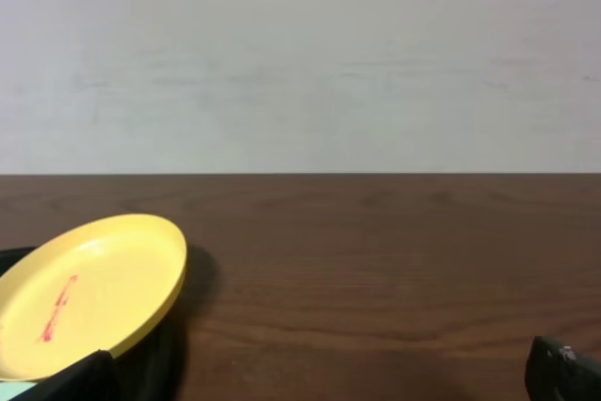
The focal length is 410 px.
<question>To keep the part of the round tray at pixel (149, 364) in the shot while discarding one half, left or right, which half goes?</question>
<answer>Right</answer>
<question>Moving the round tray at pixel (149, 364) the greatest distance sideways to touch a side border, which border, left or right, would it touch?</question>
<answer>Right</answer>
